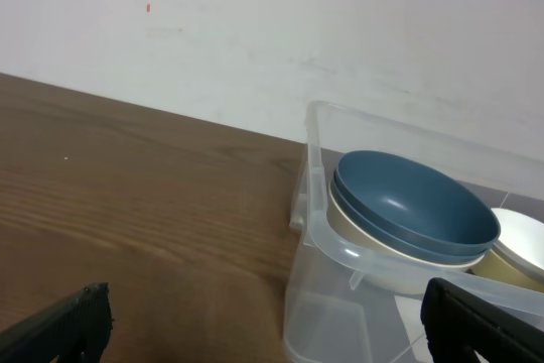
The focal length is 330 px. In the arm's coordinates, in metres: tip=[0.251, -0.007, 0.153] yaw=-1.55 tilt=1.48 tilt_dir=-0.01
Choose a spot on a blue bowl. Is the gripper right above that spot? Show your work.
Blue bowl: pixel (414, 210)
Going straight down, the gripper lands: below the image
Gap right in the image ≈ 0.219 m
Gap up in the image ≈ 0.253 m
Image right, in the arm's axes = (cos(yaw), sin(yaw)) = (cos(-1.55), sin(-1.55)) = (0.021, -1.000)
Image up, in the arm's axes = (-sin(yaw), cos(yaw)) = (1.000, 0.021)
Move = gap right * image right + gap up * image up = 0.219 * (0.021, -1.000) + 0.253 * (1.000, 0.021) = (0.258, -0.214) m
Goal = tip + move = (0.251, -0.007) + (0.258, -0.214) = (0.509, -0.221) m
Distance to move = sqrt(0.258^2 + (-0.214)^2) = 0.335 m
Lined up (within 0.02 m)? 0.335 >= 0.02, so no
